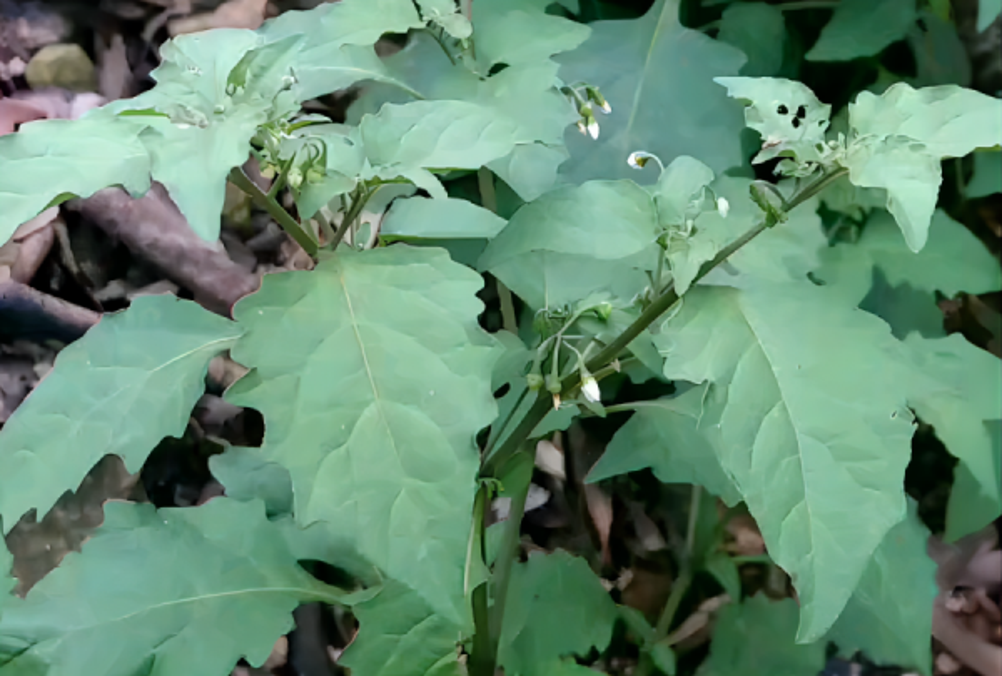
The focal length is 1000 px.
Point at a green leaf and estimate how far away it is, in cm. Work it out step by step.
Location: (378, 403)
Edges: (334, 256), (445, 616)
Apparent span = sqrt((445 - 334)^2 + (616 - 256)^2) = 377 px
Real span: about 9.2 cm
Depth = focal length * real span / apparent span = 1000 * 9.2 / 377 = 24.4 cm
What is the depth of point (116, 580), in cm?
32.8
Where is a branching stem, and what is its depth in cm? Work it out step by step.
Location: (274, 211)
Edges: (231, 169), (316, 251)
Apparent span = sqrt((316 - 231)^2 + (251 - 169)^2) = 118 px
Real span: about 3.2 cm
Depth = focal length * real span / apparent span = 1000 * 3.2 / 118 = 27.1 cm
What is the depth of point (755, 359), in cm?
26.4
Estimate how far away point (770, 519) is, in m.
0.25
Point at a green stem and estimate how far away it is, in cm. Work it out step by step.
Location: (635, 332)
Edges: (481, 466), (845, 169)
Apparent span = sqrt((845 - 481)^2 + (466 - 169)^2) = 470 px
Real span: about 13.7 cm
Depth = focal length * real span / apparent span = 1000 * 13.7 / 470 = 29.1 cm
